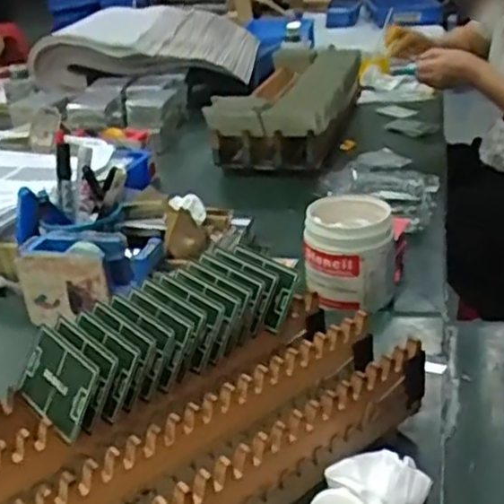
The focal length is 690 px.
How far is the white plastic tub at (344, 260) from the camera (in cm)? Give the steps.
Edges: (351, 194), (351, 310)
Physical size ~ 12.5 cm
Apparent size = 310 - 194 = 116 px
Depth = focal length * physical size / apparent size = 690 * 12.5 / 116 = 74.4 cm
